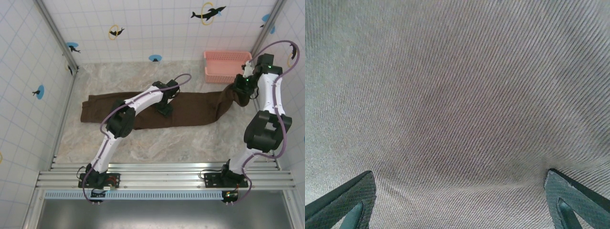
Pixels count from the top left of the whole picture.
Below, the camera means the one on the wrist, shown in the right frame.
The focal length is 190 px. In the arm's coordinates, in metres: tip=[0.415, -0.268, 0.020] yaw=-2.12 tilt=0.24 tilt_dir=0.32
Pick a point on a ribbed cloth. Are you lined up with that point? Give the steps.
Ribbed cloth: at (458, 105)
Spot straight below the gripper: (463, 169)
Gap right in the picture ~ -0.002 m
Gap up in the picture ~ 0.036 m
Picture right, in the arm's axes = (cos(yaw), sin(yaw)) = (cos(-2.12), sin(-2.12)) = (-0.522, -0.853)
Picture up, in the arm's axes = (-sin(yaw), cos(yaw)) = (0.853, -0.522)
Move = gap right * picture right + gap up * picture up = -0.002 * (-0.522, -0.853) + 0.036 * (0.853, -0.522) = (0.032, -0.017) m
Goal = tip + move = (0.415, -0.268) + (0.032, -0.017) = (0.447, -0.285) m
Length of the move = sqrt(0.032**2 + (-0.017)**2) = 0.036 m
Lined up (within 0.02 m)? 0.036 >= 0.02, so no
